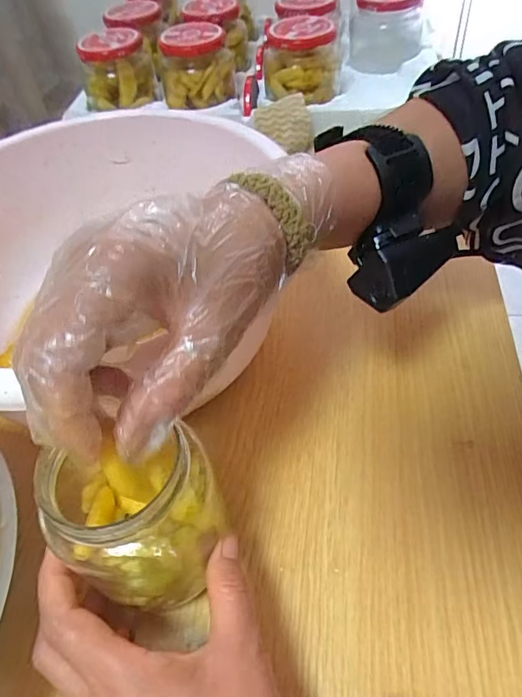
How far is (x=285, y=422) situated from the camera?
1.179 ft

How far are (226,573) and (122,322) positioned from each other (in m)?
0.142

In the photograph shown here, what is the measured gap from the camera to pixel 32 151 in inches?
16.47

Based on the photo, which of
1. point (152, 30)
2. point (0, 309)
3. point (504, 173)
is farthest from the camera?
point (152, 30)

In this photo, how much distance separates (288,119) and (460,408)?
32.3 cm

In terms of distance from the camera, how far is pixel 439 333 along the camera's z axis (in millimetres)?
396

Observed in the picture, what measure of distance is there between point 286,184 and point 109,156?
0.953 ft

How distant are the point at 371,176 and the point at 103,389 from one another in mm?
169

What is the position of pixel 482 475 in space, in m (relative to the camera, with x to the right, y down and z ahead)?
(0.146, 0.083, 0.319)

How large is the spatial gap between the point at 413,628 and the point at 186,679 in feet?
0.434

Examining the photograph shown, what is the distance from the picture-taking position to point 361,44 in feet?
2.027

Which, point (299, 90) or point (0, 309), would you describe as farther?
point (299, 90)

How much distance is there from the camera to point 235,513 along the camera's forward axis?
317 mm

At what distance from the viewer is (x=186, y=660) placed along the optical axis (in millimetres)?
217

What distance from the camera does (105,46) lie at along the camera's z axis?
1.673ft

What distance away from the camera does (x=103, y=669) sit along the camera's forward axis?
0.207m

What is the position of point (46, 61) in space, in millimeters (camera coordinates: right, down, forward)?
(-318, -424, 719)

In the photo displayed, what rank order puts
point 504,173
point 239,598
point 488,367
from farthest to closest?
point 488,367, point 504,173, point 239,598

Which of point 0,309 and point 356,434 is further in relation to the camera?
point 0,309

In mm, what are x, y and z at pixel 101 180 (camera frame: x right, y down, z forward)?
(-154, -161, 468)

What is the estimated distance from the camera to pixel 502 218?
0.311m

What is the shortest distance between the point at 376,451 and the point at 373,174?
0.608 feet

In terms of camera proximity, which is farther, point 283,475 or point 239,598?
point 283,475
